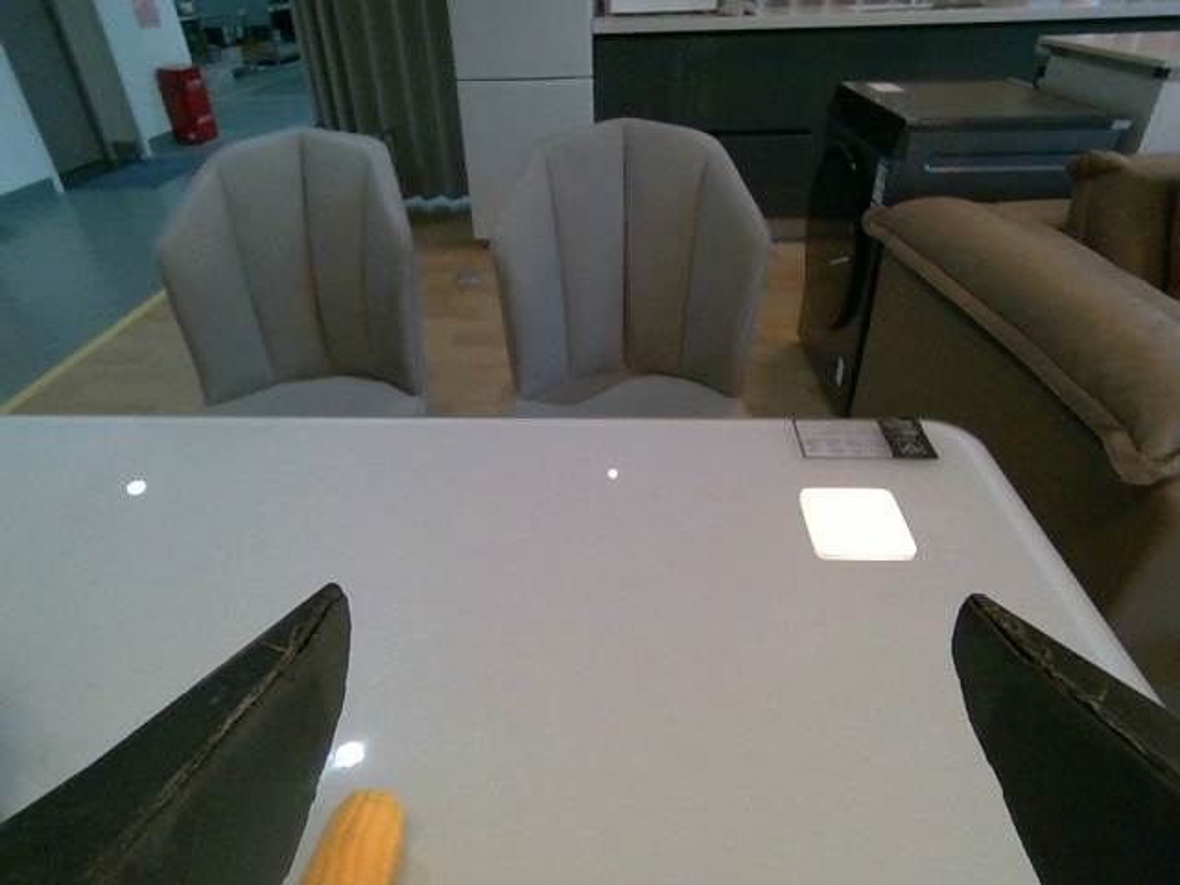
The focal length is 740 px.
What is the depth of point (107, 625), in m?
0.582
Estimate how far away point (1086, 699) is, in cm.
7.7
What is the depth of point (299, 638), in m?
0.085
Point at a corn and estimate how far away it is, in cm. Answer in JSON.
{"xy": [354, 839], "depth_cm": 37.9}
